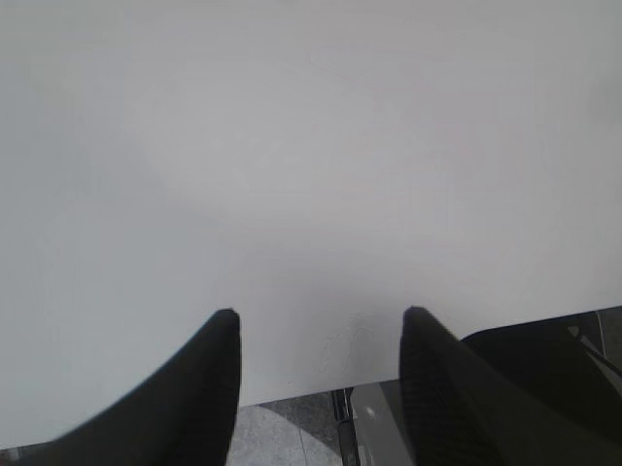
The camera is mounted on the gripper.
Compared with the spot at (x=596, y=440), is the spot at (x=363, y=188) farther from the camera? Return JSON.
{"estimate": true}
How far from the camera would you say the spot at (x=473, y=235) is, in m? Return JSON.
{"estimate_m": 0.359}
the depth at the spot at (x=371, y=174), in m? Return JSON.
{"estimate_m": 0.358}
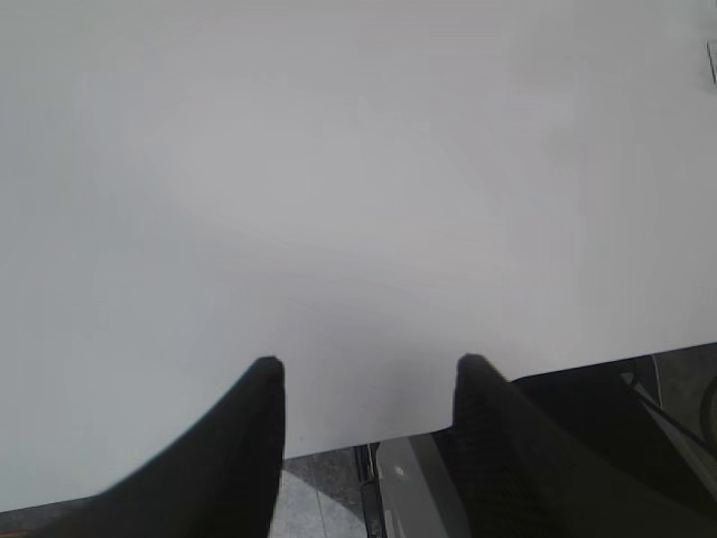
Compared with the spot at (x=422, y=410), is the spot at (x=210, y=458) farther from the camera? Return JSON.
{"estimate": false}
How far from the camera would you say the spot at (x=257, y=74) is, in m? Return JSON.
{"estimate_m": 0.352}
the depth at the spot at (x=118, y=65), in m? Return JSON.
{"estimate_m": 0.349}
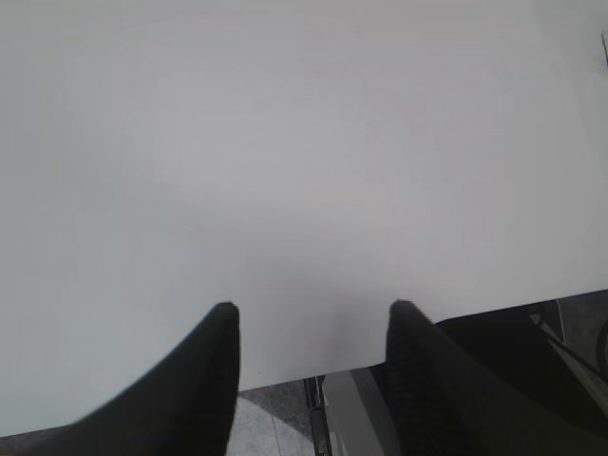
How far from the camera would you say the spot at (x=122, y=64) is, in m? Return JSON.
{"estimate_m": 0.351}
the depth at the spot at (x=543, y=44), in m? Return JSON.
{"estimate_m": 0.362}
